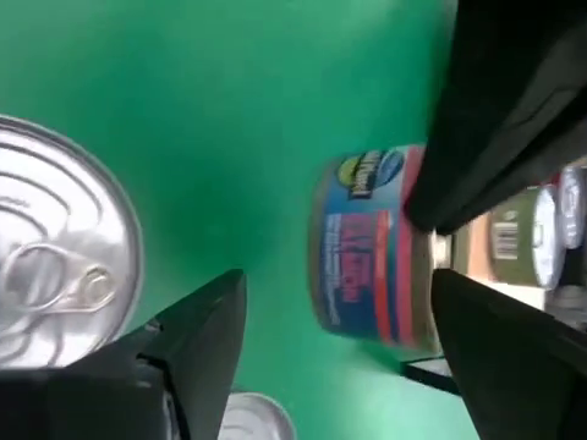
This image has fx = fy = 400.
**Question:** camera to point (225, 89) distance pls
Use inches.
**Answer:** Maybe 8.0 inches.

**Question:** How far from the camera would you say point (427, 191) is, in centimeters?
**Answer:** 12.6 centimeters or so.

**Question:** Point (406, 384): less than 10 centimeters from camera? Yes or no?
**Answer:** no

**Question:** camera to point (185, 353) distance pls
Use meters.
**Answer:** It's roughly 0.065 meters from the lens.

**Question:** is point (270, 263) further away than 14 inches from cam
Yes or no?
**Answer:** no

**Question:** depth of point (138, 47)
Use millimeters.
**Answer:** About 172 millimeters from the camera.

